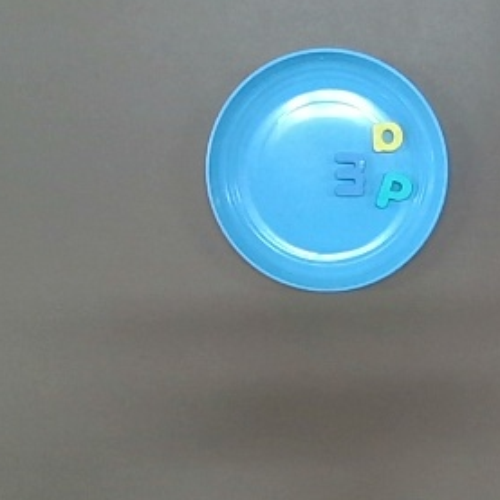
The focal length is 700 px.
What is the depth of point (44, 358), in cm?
61.8
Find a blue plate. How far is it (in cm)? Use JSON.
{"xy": [286, 192], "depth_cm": 58.7}
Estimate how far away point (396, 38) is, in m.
0.573
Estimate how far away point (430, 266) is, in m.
0.606
